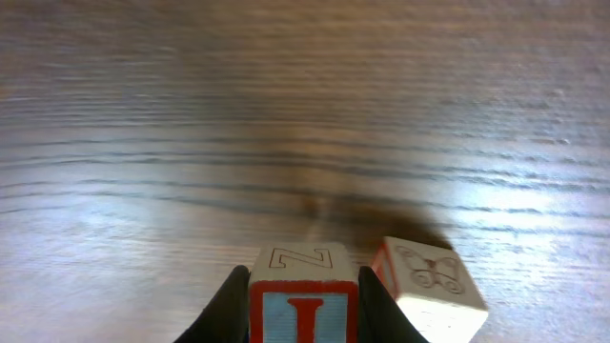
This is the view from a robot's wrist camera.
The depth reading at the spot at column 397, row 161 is 12 centimeters.
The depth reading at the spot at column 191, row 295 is 16 centimeters.
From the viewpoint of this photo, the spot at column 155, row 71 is 11 centimeters away.
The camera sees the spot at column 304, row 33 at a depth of 10 centimeters.
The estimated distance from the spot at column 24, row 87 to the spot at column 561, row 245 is 22 centimeters.
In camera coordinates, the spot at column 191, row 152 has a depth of 12 centimeters.
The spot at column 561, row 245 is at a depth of 13 centimeters.
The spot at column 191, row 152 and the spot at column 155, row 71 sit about 3 centimeters from each other.
